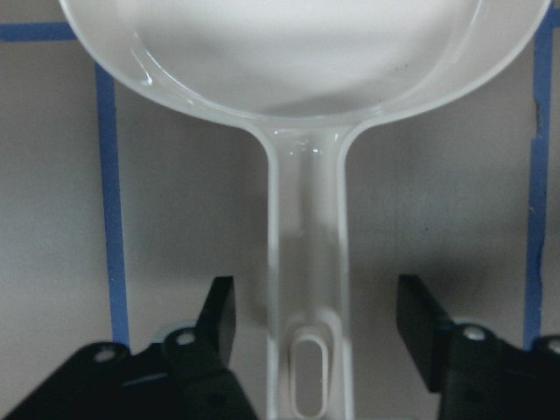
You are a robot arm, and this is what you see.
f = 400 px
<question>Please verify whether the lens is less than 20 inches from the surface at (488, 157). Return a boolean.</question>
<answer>True</answer>
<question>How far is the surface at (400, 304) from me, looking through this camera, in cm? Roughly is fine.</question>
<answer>It's 16 centimetres away.</answer>
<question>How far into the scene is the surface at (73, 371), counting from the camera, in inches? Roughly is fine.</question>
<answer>About 4 inches.</answer>
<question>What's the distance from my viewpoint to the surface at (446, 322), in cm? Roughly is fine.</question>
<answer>12 centimetres or so.</answer>
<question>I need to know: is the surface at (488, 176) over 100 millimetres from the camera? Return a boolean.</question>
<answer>True</answer>
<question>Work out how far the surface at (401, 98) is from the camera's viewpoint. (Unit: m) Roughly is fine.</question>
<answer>I'd estimate 0.19 metres.</answer>
